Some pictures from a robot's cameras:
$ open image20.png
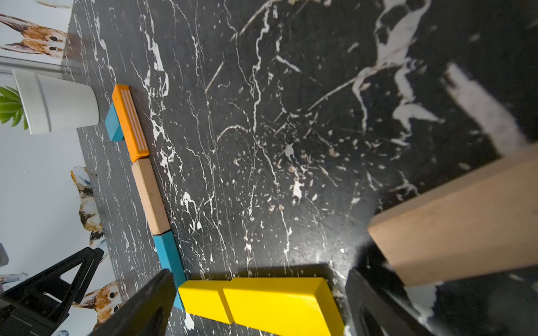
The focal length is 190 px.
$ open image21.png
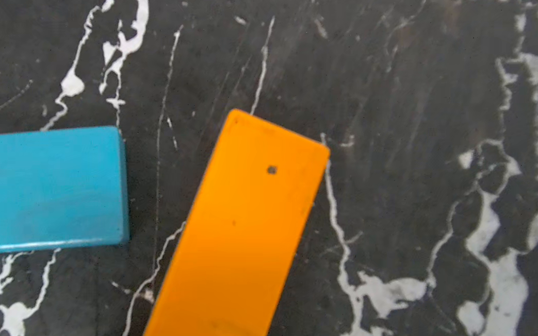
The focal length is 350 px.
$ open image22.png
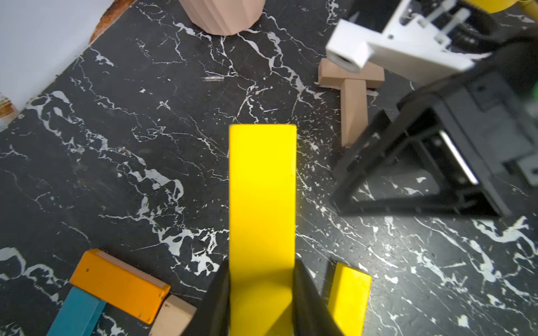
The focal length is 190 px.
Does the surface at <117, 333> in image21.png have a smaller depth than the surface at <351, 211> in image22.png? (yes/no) yes
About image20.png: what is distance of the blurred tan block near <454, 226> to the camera 6.2 cm
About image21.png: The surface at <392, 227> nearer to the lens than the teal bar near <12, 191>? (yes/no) no
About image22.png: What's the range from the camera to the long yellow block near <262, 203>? 7.0 cm
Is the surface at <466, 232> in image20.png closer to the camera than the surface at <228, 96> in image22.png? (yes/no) yes
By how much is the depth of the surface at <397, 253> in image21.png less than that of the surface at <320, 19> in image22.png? 14.3 cm
